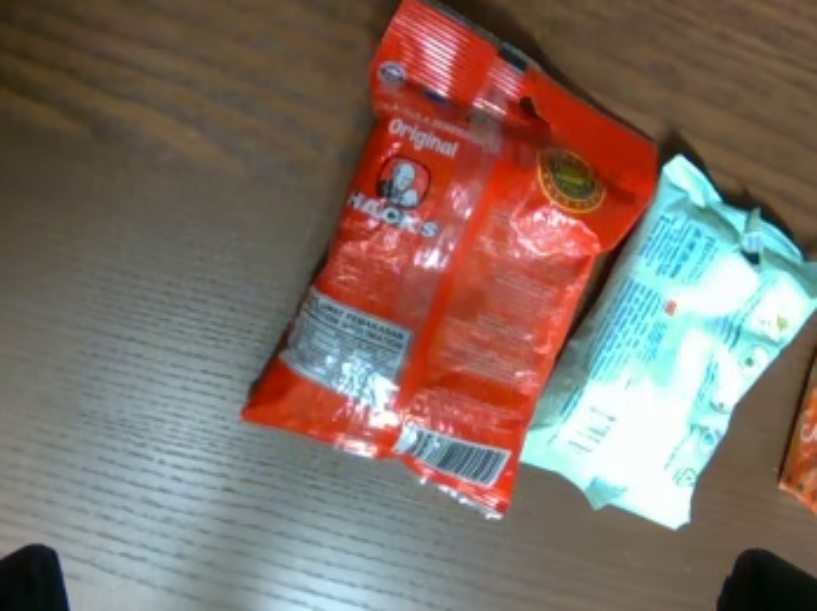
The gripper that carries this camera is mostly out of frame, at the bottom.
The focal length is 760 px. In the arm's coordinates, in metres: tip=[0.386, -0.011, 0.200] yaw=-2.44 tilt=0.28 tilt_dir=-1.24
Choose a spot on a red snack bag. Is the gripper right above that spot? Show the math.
Red snack bag: at (504, 181)
Going straight down, the gripper lands at: (331, 320)
Gap right in the image ≈ 0.059 m
Gap up in the image ≈ 0.048 m
Image right, in the arm's axes = (cos(yaw), sin(yaw)) = (cos(-2.44), sin(-2.44)) = (-0.764, -0.645)
Image up, in the arm's axes = (-sin(yaw), cos(yaw)) = (0.645, -0.764)
Move = gap right × image right + gap up × image up = 0.059 × (-0.764, -0.645) + 0.048 × (0.645, -0.764) = (-0.014, -0.075) m
Goal = tip + move = (0.386, -0.011) + (-0.014, -0.075) = (0.372, -0.086) m
Length of the move = √((-0.014)² + (-0.075)²) = 0.076 m
Lined up (within 0.02 m)? 0.076 ≥ 0.02, so no
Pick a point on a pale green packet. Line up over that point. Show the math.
Pale green packet: at (712, 296)
Going straight down, the gripper lands at: (331, 320)
Gap right in the image ≈ 0.143 m
Gap up in the image ≈ 0.008 m
Image right, in the arm's axes = (cos(yaw), sin(yaw)) = (cos(-2.44), sin(-2.44)) = (-0.764, -0.645)
Image up, in the arm's axes = (-sin(yaw), cos(yaw)) = (0.645, -0.764)
Move = gap right × image right + gap up × image up = 0.143 × (-0.764, -0.645) + 0.008 × (0.645, -0.764) = (-0.104, -0.098) m
Goal = tip + move = (0.386, -0.011) + (-0.104, -0.098) = (0.282, -0.109) m
Length of the move = √((-0.104)² + (-0.098)²) = 0.143 m
Lined up before the move (within 0.02 m)? 0.143 ≥ 0.02, so no
